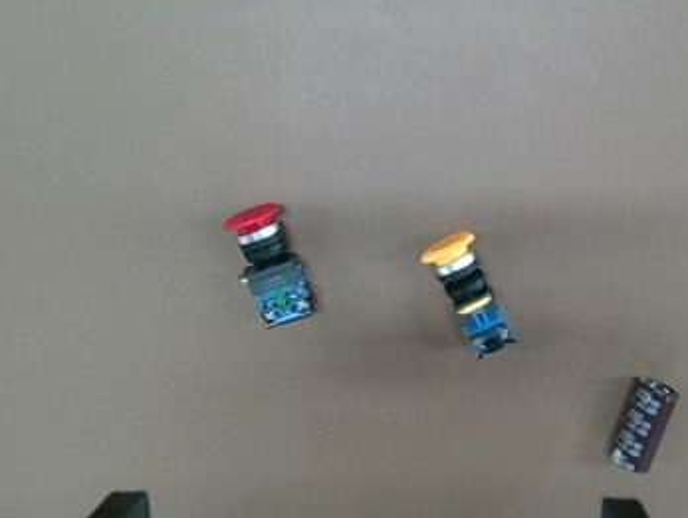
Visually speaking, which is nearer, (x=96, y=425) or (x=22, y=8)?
(x=22, y=8)

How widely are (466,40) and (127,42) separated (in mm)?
224

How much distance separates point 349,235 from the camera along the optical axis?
53.1 cm

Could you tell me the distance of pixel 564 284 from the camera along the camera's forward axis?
1.713ft

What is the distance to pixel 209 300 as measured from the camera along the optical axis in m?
0.552

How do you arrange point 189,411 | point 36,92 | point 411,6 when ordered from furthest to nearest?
point 189,411 > point 36,92 > point 411,6

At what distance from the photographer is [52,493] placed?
0.596 m

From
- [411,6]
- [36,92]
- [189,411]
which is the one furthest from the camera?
[189,411]

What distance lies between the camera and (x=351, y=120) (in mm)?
515

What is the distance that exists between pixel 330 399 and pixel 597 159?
25.2cm

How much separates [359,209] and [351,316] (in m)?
0.076

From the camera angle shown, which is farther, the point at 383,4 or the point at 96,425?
the point at 96,425

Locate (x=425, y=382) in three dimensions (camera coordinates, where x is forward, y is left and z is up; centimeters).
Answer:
(54.8, -5.9, -8.8)

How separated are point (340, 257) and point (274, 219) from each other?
53mm

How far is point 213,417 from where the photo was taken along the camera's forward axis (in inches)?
22.45

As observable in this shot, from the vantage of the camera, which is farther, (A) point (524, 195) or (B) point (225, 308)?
(B) point (225, 308)

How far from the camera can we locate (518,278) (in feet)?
1.722

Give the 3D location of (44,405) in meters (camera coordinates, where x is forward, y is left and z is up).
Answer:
(0.581, 0.213, -0.105)

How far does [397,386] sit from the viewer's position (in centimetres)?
55.1

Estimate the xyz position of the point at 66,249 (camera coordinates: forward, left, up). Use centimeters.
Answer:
(55.5, 19.0, 0.7)

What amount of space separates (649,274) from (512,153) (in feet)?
0.422

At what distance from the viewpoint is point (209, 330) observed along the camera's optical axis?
21.90 inches

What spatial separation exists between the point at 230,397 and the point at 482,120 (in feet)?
0.870
